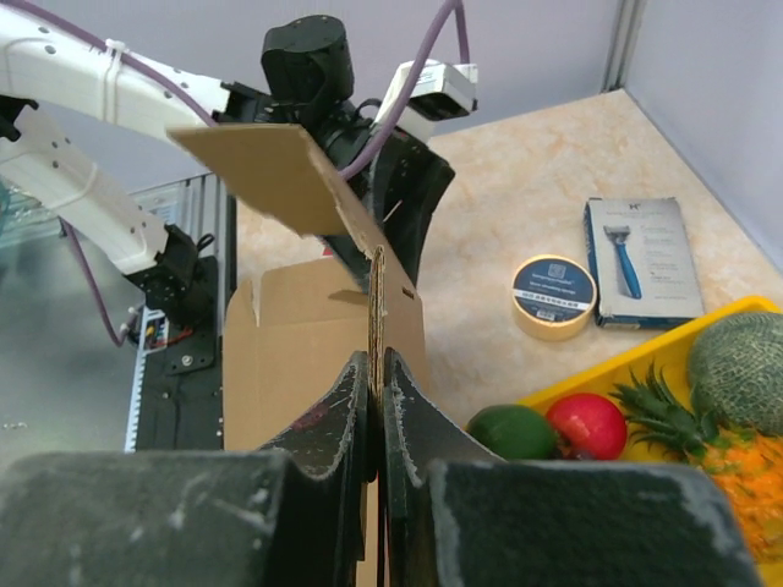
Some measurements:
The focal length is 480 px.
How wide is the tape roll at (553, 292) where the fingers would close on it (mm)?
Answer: 99
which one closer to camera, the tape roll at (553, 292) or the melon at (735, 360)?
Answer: melon
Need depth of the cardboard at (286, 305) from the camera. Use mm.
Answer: 448
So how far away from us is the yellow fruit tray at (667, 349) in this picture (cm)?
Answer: 50
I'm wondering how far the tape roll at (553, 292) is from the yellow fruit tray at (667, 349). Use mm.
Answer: 138
